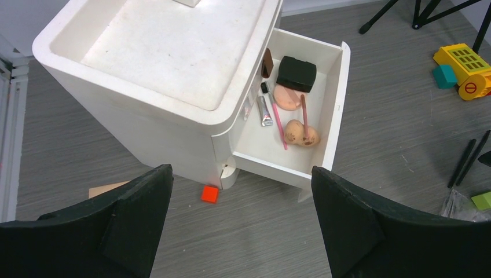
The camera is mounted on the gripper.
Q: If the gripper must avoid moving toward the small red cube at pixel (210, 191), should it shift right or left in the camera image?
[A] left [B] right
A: B
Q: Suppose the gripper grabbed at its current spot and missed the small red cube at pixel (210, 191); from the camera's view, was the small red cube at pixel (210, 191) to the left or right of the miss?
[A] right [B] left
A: B
